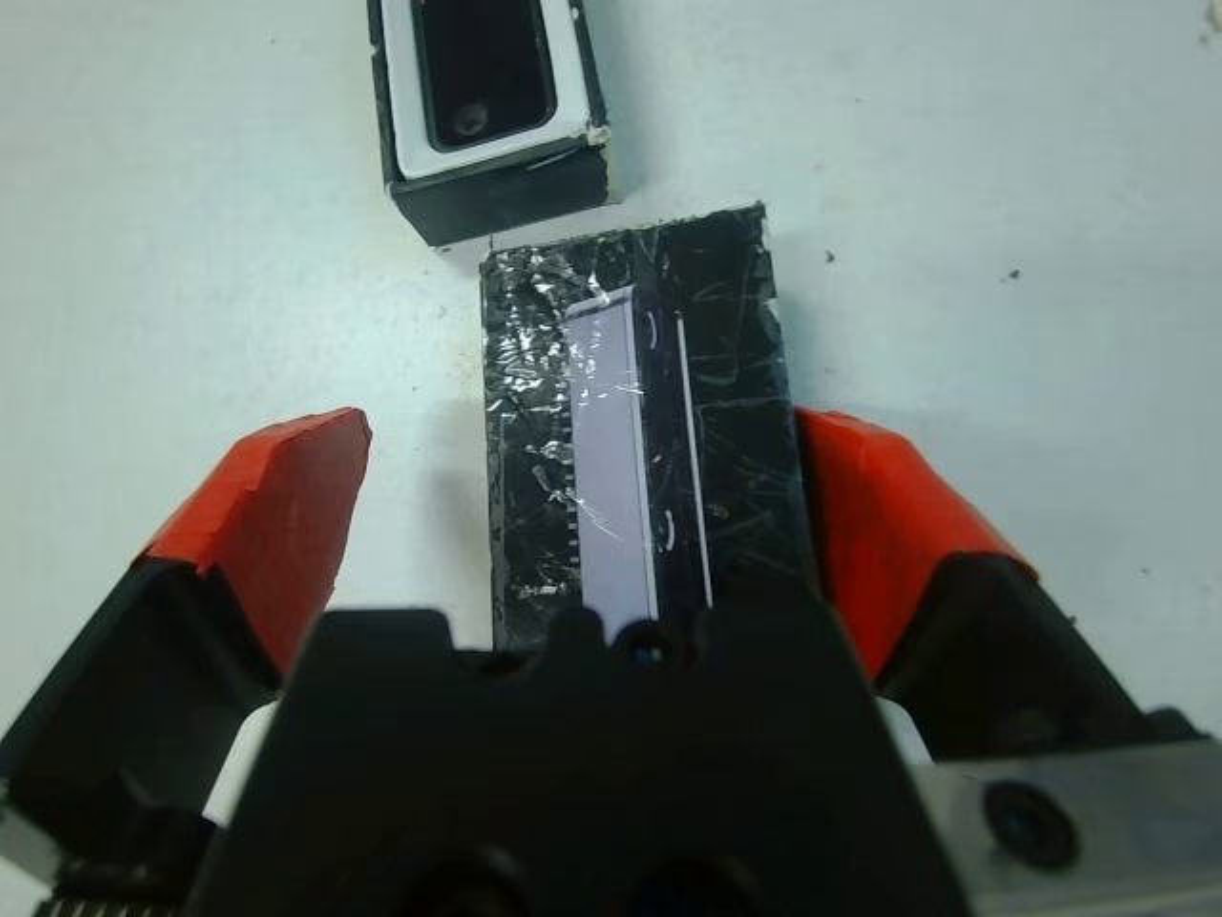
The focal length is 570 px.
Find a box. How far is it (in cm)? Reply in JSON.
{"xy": [646, 478], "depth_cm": 9.6}
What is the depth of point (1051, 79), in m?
0.114
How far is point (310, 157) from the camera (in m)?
0.155
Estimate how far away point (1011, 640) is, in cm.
6.4
